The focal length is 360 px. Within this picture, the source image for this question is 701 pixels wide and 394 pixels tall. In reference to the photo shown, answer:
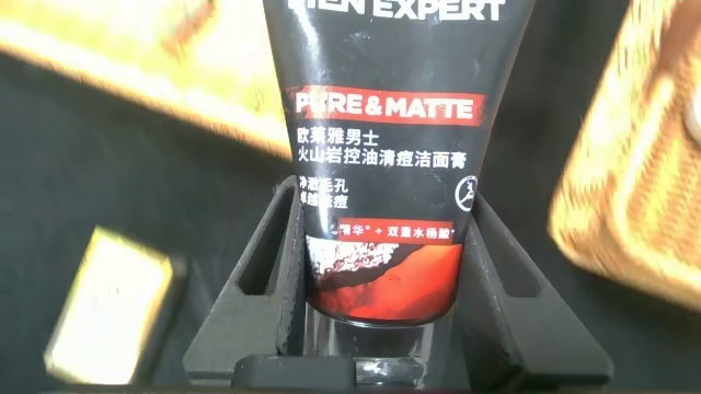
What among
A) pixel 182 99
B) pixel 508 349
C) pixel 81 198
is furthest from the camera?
pixel 81 198

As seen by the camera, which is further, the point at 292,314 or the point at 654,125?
the point at 654,125

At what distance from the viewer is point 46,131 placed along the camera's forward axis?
0.287m

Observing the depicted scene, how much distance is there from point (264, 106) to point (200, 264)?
120 millimetres

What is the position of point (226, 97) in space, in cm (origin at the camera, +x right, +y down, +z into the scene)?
(-8.7, -7.3, 25.2)

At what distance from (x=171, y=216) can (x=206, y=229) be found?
0.030m

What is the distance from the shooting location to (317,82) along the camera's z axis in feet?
0.281

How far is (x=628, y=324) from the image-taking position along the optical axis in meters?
0.213

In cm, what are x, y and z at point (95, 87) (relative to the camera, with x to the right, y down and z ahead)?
(-20.3, -9.2, 28.4)

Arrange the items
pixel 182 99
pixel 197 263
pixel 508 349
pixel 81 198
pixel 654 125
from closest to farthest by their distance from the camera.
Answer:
pixel 508 349
pixel 654 125
pixel 182 99
pixel 197 263
pixel 81 198

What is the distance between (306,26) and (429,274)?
2.70 inches

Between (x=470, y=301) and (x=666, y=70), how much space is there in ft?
0.638

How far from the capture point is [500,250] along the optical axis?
95mm

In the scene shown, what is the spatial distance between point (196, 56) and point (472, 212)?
237 millimetres

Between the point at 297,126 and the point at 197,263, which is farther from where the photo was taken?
the point at 197,263

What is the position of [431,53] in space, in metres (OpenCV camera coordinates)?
(0.019, -0.034, 0.081)

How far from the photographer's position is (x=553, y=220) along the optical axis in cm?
22.0

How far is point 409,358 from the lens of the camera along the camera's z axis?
10.0 centimetres

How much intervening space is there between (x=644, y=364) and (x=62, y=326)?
0.376m

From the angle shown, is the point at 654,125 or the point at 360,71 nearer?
the point at 360,71

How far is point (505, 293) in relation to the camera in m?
0.083

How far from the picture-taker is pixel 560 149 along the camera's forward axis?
0.229 m

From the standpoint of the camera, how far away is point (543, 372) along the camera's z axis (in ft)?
0.228
